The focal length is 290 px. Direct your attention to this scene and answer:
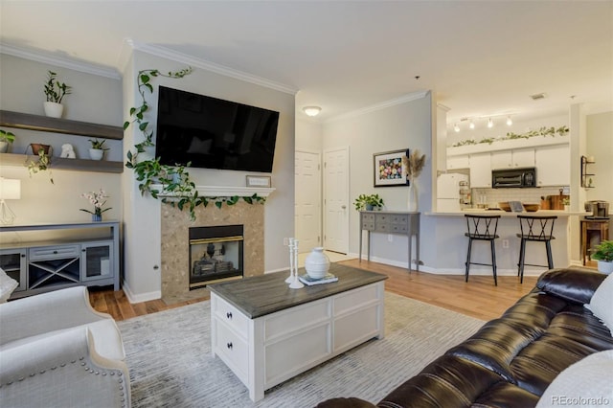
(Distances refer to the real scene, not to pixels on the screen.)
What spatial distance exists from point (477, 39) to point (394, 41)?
0.85 m

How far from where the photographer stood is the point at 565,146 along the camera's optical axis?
5.30m

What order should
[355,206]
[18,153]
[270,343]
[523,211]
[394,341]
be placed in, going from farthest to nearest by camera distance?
[355,206] > [523,211] > [18,153] > [394,341] > [270,343]

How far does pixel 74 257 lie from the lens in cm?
327

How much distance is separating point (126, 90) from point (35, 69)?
3.31ft

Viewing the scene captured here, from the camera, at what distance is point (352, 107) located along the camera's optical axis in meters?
5.32

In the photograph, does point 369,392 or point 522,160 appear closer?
point 369,392

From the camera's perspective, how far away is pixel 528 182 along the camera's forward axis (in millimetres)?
5641

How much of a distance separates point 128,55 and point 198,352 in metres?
3.21

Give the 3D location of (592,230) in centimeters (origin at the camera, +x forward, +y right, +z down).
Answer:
(504, 497, 46)

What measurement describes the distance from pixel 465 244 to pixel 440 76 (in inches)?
98.1

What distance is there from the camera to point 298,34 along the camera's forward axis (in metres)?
2.94

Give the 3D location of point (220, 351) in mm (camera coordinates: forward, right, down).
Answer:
(1985, -587, 1006)

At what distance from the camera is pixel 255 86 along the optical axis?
4.01m

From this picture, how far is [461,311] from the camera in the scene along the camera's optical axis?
9.60ft

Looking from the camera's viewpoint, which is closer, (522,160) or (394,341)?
(394,341)

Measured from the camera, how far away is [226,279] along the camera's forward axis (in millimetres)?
3801

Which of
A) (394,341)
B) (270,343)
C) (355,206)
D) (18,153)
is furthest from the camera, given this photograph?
(355,206)

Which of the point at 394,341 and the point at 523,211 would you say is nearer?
the point at 394,341

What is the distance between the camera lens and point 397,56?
339cm

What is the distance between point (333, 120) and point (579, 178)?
4430mm

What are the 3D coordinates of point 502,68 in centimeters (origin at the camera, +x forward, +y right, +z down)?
(369, 249, -172)

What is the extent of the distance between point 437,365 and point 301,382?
988mm
